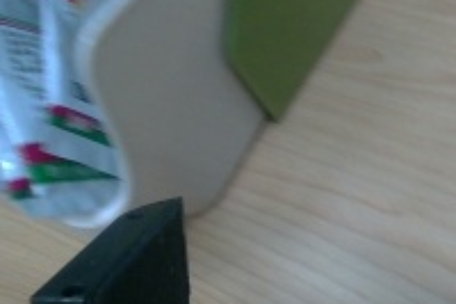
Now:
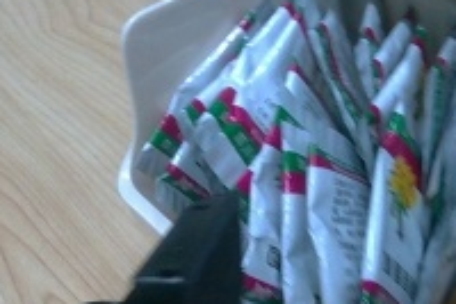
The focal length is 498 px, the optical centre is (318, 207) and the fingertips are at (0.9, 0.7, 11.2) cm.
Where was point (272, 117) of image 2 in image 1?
out of view
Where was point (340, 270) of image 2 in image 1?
[26, 108]
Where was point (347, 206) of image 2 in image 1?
[31, 55]
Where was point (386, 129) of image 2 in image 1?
out of view
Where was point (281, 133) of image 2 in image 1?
out of view
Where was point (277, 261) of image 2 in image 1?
out of view
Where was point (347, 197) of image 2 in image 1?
[28, 47]
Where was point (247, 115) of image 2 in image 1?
out of view
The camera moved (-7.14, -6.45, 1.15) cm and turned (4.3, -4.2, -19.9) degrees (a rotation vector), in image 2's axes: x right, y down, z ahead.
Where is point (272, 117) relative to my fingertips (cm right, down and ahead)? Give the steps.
Same point in image 1: out of view, so can't triangulate
Depth ≈ 16.7 cm
Right of the camera = (x - centre x) × depth / focal length = (272 - 318) × 16.7 / 498 = -1.5 cm
Down from the camera = (y - centre y) × depth / focal length = (117 - 207) × 16.7 / 498 = -3.0 cm
From the fingertips = (right, down, depth) - fingertips = (-1.5, -3.0, 16.7) - (0.9, 0.7, 11.2) = (-2.4, -3.7, 5.5) cm
Between the fingers? no
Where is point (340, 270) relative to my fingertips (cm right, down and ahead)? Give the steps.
Same point in image 1: (26, 108)
Lens distortion: small
Corrected for the turn = (26, 108) rotated by (-4.3, 4.2, 19.9) degrees = (119, 67)
Shift in x = 119 - 340 = -221 px
Pixels from centre = 119 - 318 = -199 px
Depth = (focal length × move right - pixels from centre × move ahead) / shift = (498 × (-7.14) - (-199) × 1.15) / (-221) = (-3555.72 - (-228.85)) / (-221) = -3326.87 / (-221) = 15.1 cm
Right of the camera = (x - centre x) × depth / focal length = (340 - 318) × 15.1 / 498 = 0.7 cm
Down from the camera = (y - centre y) × depth / focal length = (270 - 207) × 15.1 / 498 = 1.9 cm
From the fingertips = (right, down, depth) - fingertips = (0.7, 1.9, 15.1) - (0.9, 0.7, 11.2) = (-0.2, 1.2, 3.9) cm
Between the fingers? no
